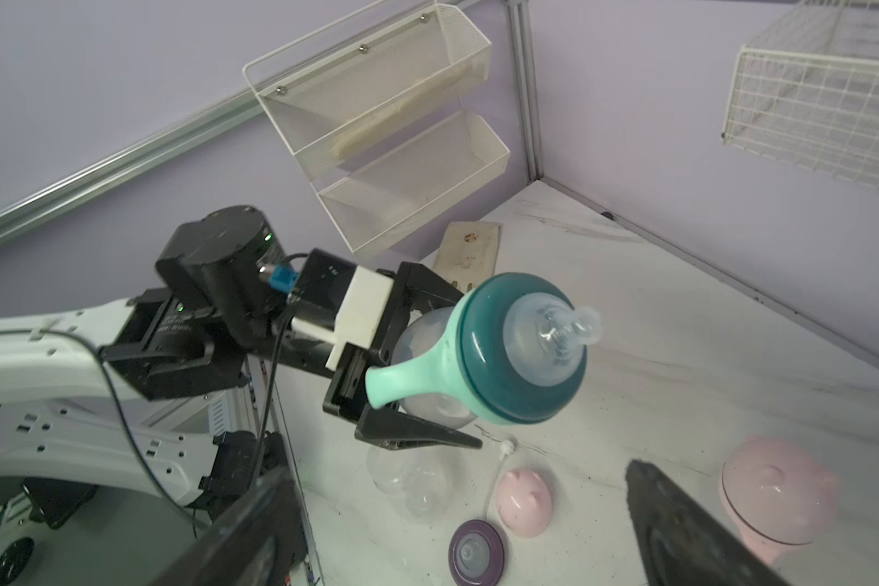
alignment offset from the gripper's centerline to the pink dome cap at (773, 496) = Right 235 mm, then down 173 mm
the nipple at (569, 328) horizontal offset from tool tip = Right 46 mm
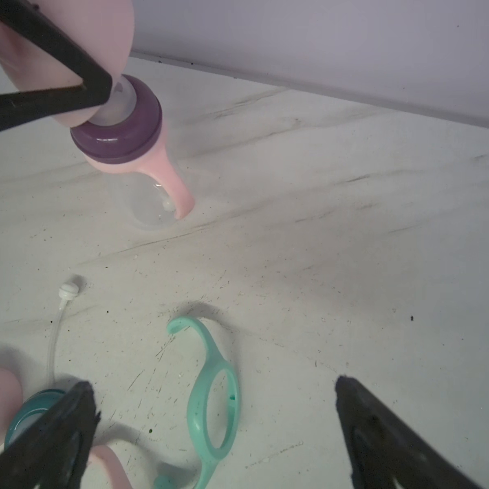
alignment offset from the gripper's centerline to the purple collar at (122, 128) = Left 64 mm, then up 67 mm
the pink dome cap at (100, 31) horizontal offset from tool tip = Left 60 mm
